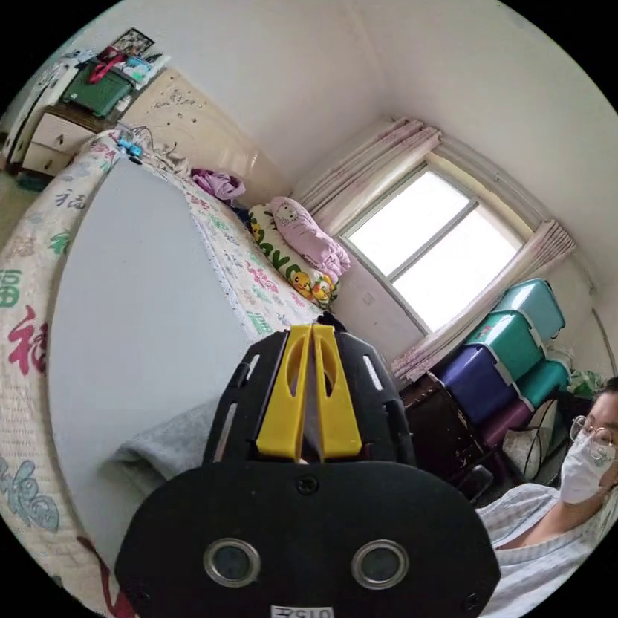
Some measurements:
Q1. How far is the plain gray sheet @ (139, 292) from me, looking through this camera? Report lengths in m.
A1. 0.337 meters

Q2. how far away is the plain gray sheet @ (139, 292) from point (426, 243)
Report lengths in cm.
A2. 230.9 centimeters

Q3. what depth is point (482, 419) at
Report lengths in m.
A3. 0.884 meters

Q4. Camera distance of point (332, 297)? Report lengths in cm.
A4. 197.2 centimeters

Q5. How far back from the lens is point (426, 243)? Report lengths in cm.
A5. 190.8 centimeters

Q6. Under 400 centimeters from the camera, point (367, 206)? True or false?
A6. true

